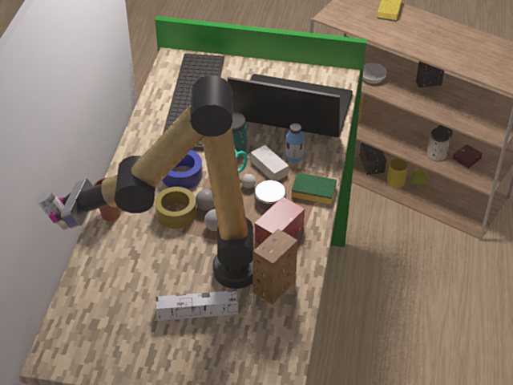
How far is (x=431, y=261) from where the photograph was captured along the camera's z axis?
344.8 centimetres

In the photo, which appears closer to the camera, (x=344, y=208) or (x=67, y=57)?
(x=67, y=57)

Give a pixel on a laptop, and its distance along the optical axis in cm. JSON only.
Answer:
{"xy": [291, 103], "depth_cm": 258.8}

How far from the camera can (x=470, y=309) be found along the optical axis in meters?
3.290

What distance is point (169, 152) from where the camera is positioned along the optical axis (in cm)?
197.1

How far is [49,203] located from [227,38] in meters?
1.017

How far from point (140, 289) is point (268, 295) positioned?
0.319 meters

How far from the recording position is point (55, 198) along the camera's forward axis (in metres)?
2.132

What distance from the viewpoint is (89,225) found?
2436 mm

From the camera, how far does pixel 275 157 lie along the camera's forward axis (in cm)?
256.9

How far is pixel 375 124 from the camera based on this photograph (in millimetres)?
3625

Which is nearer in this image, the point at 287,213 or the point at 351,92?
the point at 287,213

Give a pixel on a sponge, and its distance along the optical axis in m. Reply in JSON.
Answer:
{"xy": [313, 188], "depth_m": 2.495}

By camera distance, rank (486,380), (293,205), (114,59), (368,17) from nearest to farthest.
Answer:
(293,205) → (114,59) → (486,380) → (368,17)

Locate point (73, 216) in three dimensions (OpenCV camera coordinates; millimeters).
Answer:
(-409, 55, 2070)

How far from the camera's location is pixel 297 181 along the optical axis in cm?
251.2

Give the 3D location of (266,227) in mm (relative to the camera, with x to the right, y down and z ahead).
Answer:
(25, 88, 2339)

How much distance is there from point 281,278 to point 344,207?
115.9 centimetres

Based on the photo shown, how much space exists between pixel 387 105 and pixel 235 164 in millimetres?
1783
